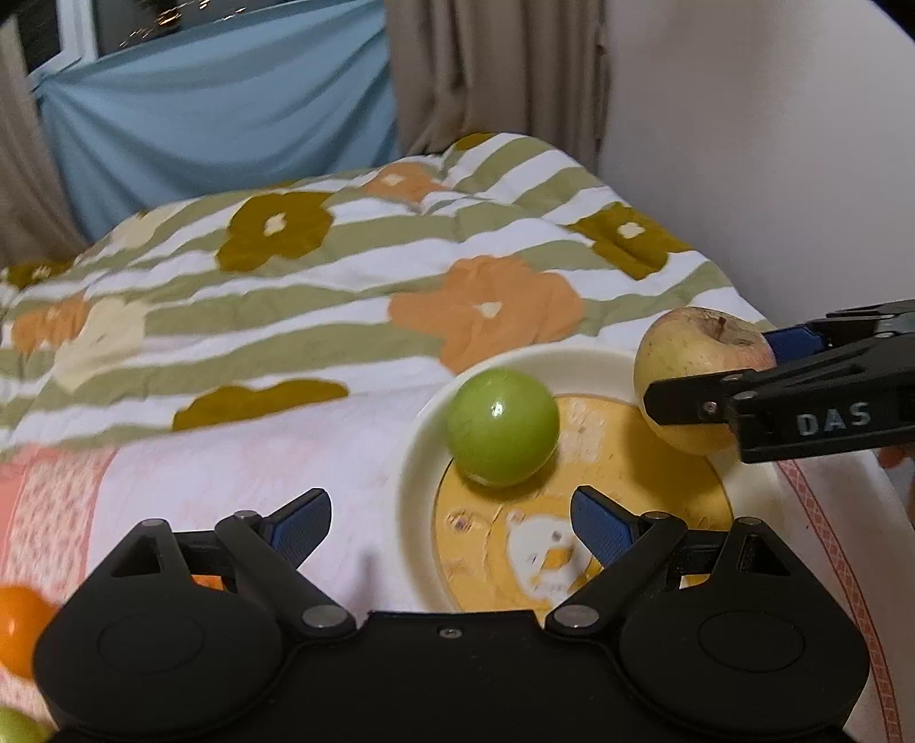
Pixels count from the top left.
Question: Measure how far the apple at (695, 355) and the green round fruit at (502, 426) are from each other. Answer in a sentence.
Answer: I'd say 0.091 m.

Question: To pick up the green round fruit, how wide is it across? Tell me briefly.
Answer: Maybe 0.055 m.

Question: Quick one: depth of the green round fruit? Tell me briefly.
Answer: Somewhere near 0.192 m.

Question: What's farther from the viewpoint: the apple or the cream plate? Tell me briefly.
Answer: the cream plate

